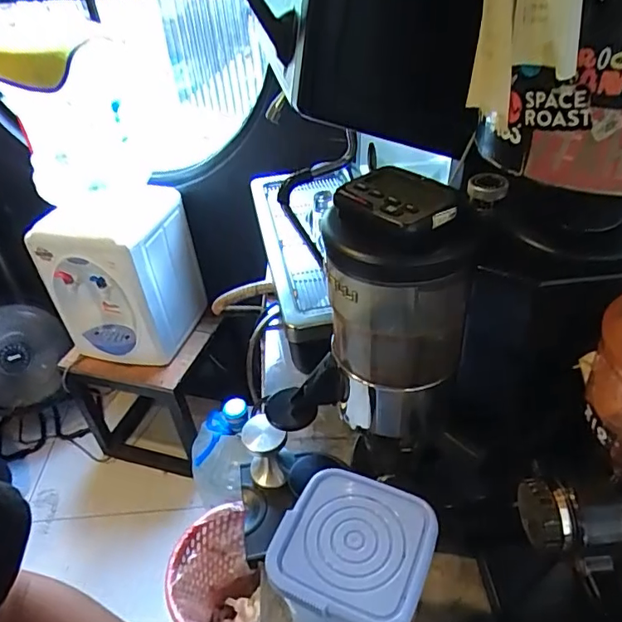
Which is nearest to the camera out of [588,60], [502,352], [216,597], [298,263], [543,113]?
[588,60]

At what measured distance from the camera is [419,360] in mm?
487

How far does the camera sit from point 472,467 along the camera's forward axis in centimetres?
50.4

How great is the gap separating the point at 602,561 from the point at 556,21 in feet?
1.151

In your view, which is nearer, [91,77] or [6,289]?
[91,77]

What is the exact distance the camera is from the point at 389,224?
35.5 cm

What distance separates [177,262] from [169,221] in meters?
0.112

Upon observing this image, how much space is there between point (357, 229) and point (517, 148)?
0.385 ft

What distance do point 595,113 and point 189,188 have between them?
3.994 ft

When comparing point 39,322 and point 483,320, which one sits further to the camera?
point 39,322

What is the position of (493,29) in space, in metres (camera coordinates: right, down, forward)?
(0.117, -0.180, 0.335)

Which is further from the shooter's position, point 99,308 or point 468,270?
point 99,308

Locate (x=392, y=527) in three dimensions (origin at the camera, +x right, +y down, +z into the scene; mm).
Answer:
(60, 160, 385)

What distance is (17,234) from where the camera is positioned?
5.105 ft

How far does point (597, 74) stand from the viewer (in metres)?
0.282

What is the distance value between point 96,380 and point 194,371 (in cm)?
43.7

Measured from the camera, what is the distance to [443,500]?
0.518 m

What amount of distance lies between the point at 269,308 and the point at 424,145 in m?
0.503

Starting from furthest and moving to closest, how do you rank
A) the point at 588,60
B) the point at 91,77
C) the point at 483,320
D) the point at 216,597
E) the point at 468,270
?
the point at 216,597 > the point at 91,77 > the point at 483,320 > the point at 468,270 > the point at 588,60

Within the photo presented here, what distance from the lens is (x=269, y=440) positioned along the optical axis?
58.1cm

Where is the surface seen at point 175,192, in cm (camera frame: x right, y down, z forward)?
(-36.2, -31.6, 139.8)

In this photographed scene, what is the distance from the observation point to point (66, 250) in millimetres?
1255

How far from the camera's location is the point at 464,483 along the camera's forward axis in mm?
509
